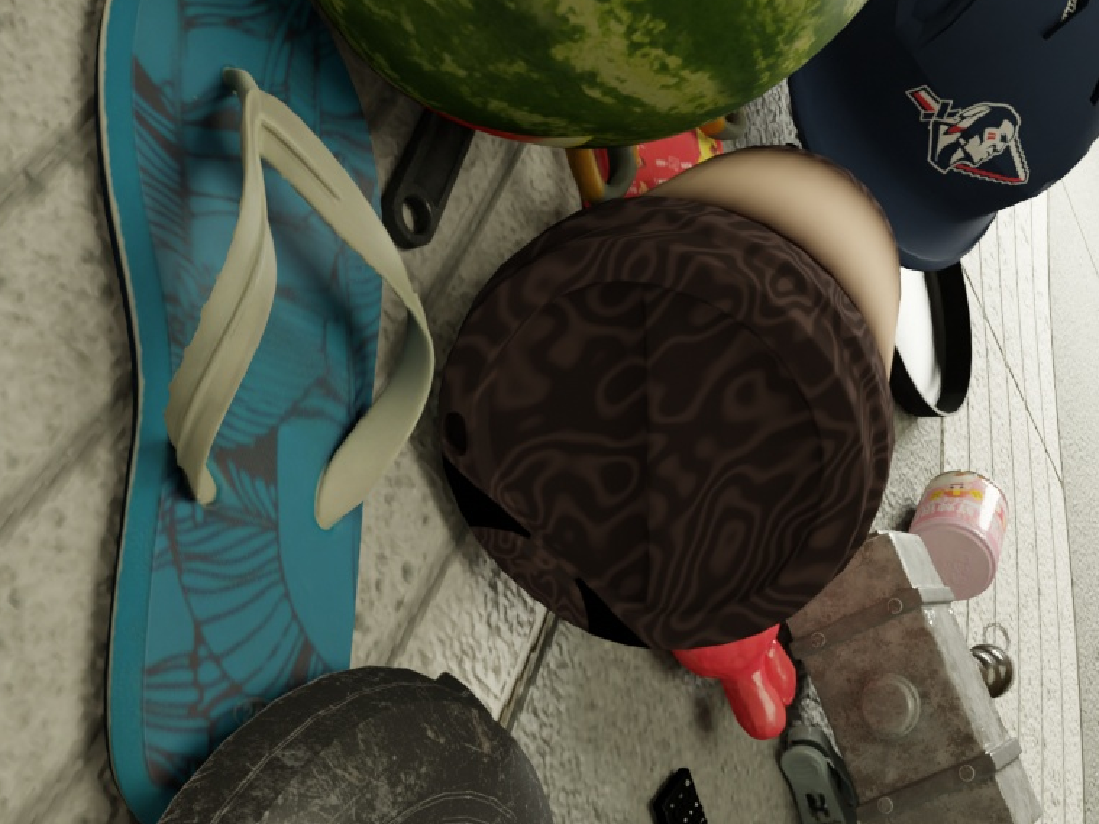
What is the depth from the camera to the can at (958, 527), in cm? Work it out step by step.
Edge pixels: (958, 470), (958, 600)
Real span across the view: about 9.4 cm
Span in the image = 600 - 470 = 130 px
Focal length: about 1330 px
Depth = focal length * real span / span in the image = 1330 * 9.4 / 130 = 96.2 cm
